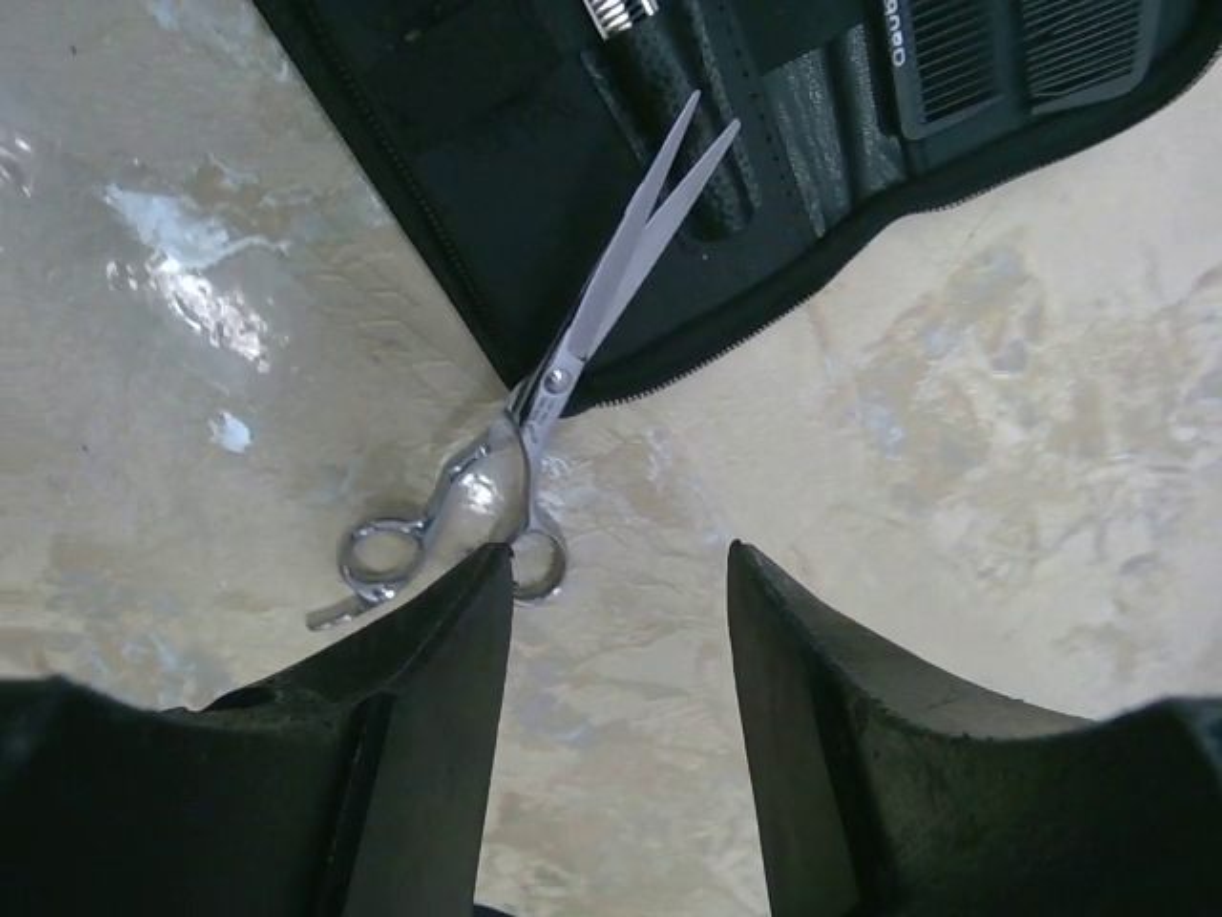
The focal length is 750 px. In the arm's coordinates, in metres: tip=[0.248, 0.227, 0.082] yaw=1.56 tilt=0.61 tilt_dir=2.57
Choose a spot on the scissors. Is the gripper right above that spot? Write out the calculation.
Scissors: at (537, 402)
Where the gripper would land: (544, 461)
Offset right in the image ≈ -0.003 m
Offset up in the image ≈ 0.019 m
Image right, in the arm's axes = (cos(yaw), sin(yaw)) = (cos(1.56), sin(1.56)) = (0.011, 1.000)
Image up, in the arm's axes = (-sin(yaw), cos(yaw)) = (-1.000, 0.011)
Move = offset right × image right + offset up × image up = -0.003 × (0.011, 1.000) + 0.019 × (-1.000, 0.011) = (-0.019, -0.003) m
New position = tip + move = (0.248, 0.227) + (-0.019, -0.003) = (0.229, 0.224) m
Length of the move = √((-0.019)² + (-0.003)²) = 0.019 m
Lined up (within 0.02 m)? 0.019 < 0.02, so yes
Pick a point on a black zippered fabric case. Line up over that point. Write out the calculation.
Black zippered fabric case: at (506, 125)
Where the gripper would land: (544, 461)
Offset right in the image ≈ -0.007 m
Offset up in the image ≈ 0.082 m
Image right, in the arm's axes = (cos(yaw), sin(yaw)) = (cos(1.56), sin(1.56)) = (0.011, 1.000)
Image up, in the arm's axes = (-sin(yaw), cos(yaw)) = (-1.000, 0.011)
Move = offset right × image right + offset up × image up = -0.007 × (0.011, 1.000) + 0.082 × (-1.000, 0.011) = (-0.082, -0.006) m
New position = tip + move = (0.248, 0.227) + (-0.082, -0.006) = (0.166, 0.221) m
Length of the move = √((-0.082)² + (-0.006)²) = 0.082 m
Lined up already (within 0.02 m)? 0.082 ≥ 0.02, so no
